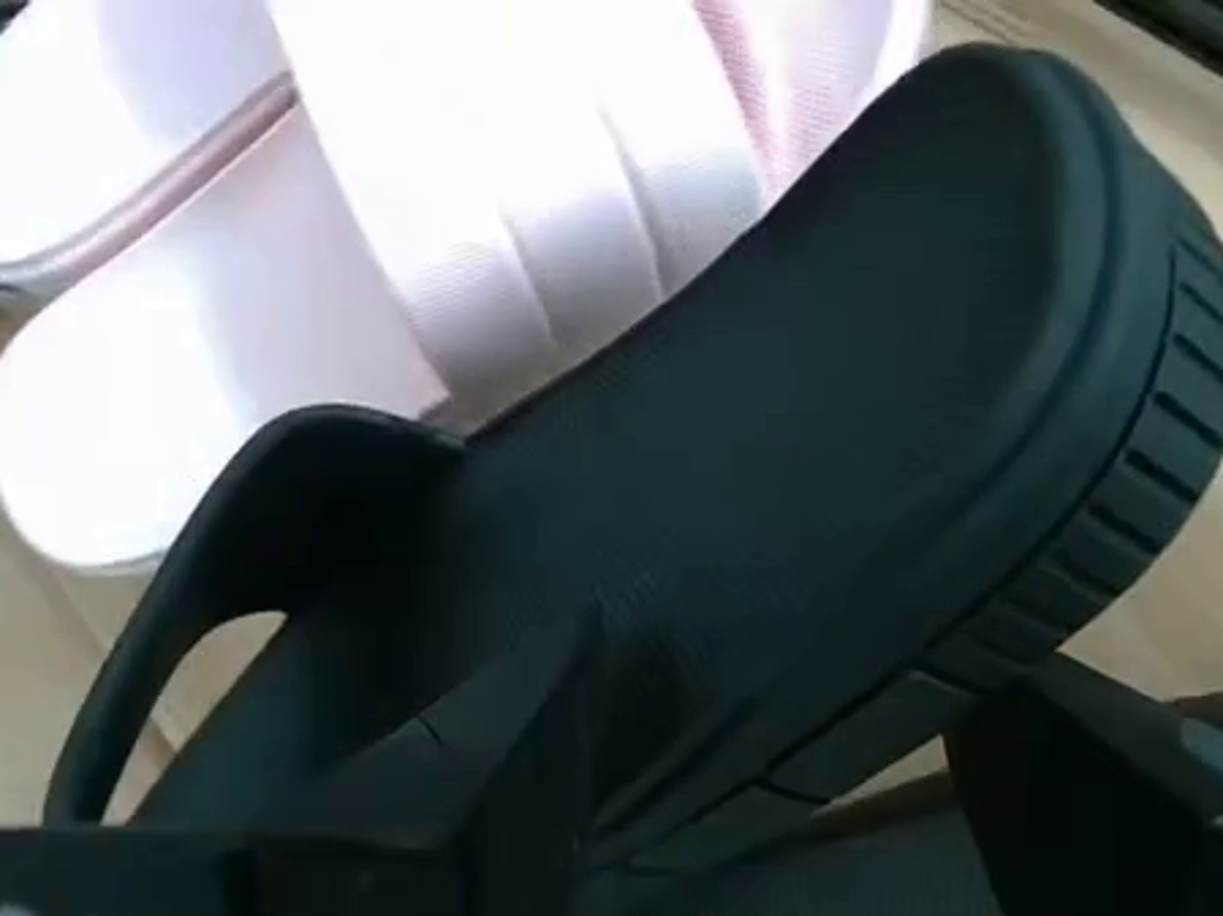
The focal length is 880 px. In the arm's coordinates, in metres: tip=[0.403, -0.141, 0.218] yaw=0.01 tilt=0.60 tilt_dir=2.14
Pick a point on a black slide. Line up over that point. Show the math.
Black slide: pixel (843, 466)
Where the gripper would land: (781, 639)
Offset right in the picture: about 0.010 m
Offset up in the picture: about 0.020 m
Picture right, in the arm's axes = (cos(yaw), sin(yaw)) = (cos(0.01), sin(0.01)) = (1.000, 0.010)
Picture up, in the arm's axes = (-sin(yaw), cos(yaw)) = (-0.010, 1.000)
Move = offset right * picture right + offset up * picture up = 0.010 * (1.000, 0.010) + 0.020 * (-0.010, 1.000) = (0.010, 0.020) m
New position = tip + move = (0.403, -0.141) + (0.010, 0.020) = (0.413, -0.121) m
Distance to move = sqrt(0.010^2 + 0.020^2) = 0.022 m
Lined up already (within 0.02 m)? 0.022 >= 0.02, so no
